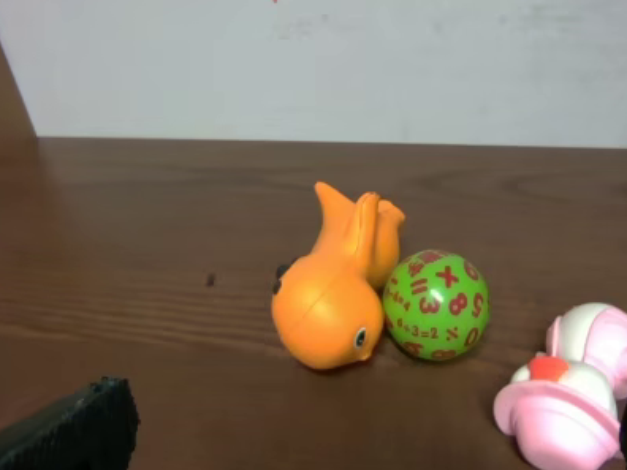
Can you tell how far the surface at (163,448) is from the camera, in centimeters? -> The depth is 29.3cm.
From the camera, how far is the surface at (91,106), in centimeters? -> 71.4cm or so.
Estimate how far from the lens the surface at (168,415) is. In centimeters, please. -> Approximately 31.2cm.
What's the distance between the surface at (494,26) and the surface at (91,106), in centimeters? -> Somewhere around 52.5cm.
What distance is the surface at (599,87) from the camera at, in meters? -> Close to 0.529m.
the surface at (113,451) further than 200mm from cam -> No
